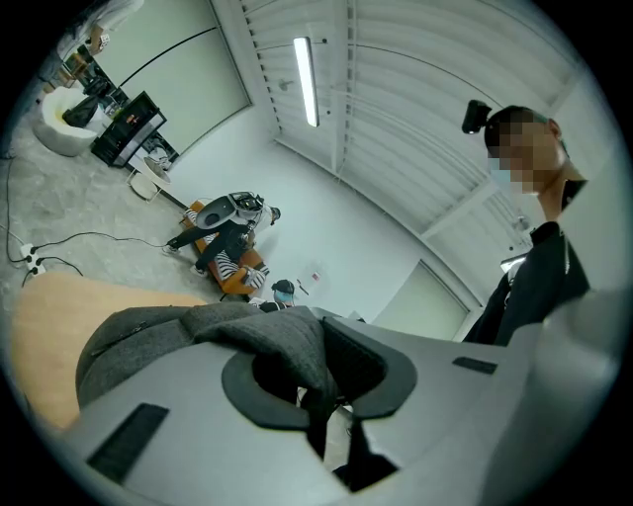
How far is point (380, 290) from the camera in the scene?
209.6 centimetres

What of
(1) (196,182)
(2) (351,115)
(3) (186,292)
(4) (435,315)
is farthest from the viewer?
(1) (196,182)

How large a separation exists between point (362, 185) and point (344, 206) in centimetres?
49.7

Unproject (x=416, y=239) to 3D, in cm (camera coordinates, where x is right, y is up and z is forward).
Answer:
(174.6, 14.9, 226.0)

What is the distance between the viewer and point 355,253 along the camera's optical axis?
228.1 centimetres

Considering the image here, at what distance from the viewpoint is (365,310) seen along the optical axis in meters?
2.03

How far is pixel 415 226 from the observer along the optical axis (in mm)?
2152

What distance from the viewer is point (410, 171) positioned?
1647mm

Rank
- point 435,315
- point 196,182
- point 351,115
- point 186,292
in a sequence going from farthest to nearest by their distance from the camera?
point 196,182
point 435,315
point 351,115
point 186,292

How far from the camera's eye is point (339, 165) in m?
2.46

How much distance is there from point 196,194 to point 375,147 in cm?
351.8

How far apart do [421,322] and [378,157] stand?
2.65 meters

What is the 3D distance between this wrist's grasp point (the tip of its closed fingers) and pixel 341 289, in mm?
2141

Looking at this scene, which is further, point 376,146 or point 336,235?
point 336,235

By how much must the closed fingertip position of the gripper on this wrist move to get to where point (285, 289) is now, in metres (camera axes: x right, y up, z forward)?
(-0.264, -0.302, 1.152)

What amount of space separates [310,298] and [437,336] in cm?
228.4

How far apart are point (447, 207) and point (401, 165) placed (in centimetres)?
83.7

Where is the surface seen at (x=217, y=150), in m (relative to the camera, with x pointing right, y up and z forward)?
(-1.980, 1.989, 2.391)

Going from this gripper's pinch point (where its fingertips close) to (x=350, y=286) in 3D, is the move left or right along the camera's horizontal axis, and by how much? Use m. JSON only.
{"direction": "right", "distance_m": 0.526}

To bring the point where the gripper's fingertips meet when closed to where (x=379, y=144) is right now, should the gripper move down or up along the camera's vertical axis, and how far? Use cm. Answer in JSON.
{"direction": "up", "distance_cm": 145.8}

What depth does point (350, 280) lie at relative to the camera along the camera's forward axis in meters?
2.17

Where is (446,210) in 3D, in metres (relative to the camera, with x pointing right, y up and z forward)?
(1.785, 0.508, 1.604)

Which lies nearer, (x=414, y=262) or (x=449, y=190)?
(x=449, y=190)

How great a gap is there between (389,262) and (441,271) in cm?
100.8

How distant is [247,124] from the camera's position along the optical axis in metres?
2.43

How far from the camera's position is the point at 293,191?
2708 mm
